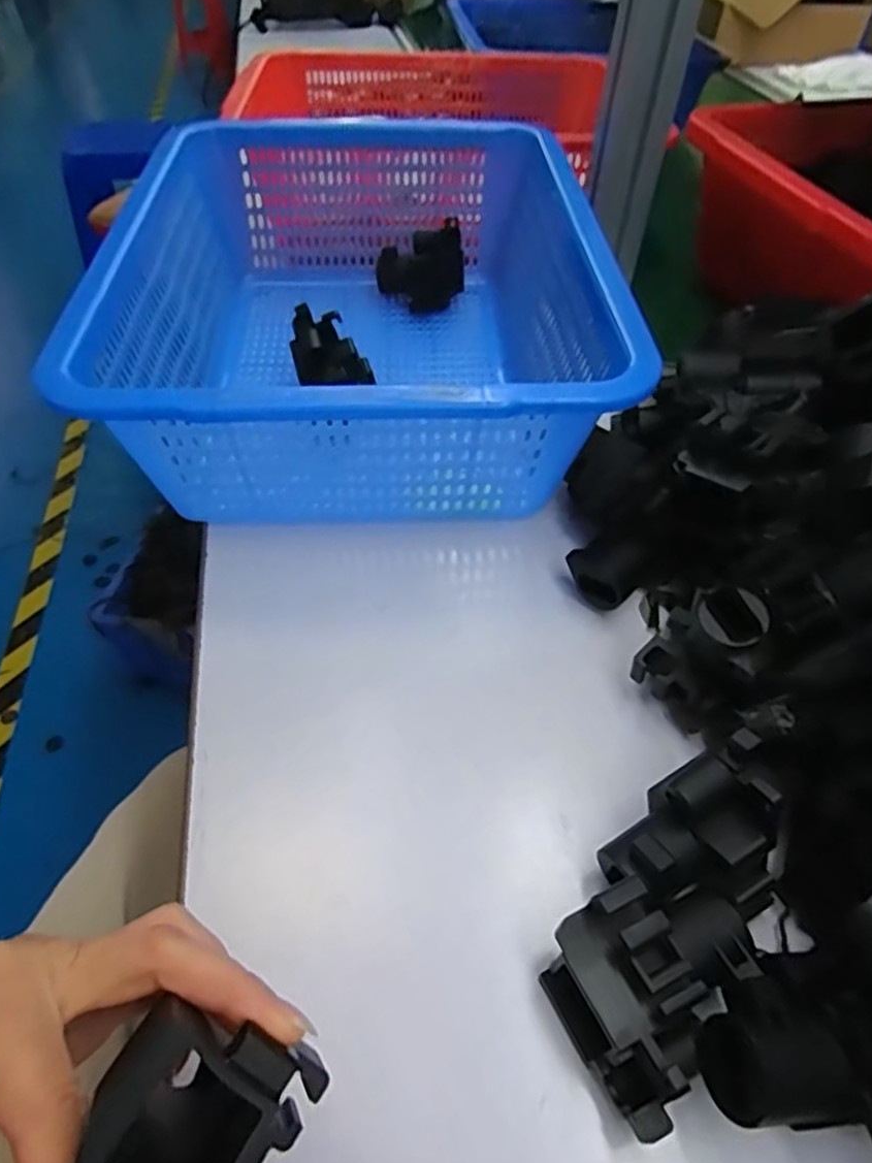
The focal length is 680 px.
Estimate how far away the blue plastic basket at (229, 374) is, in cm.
47.8
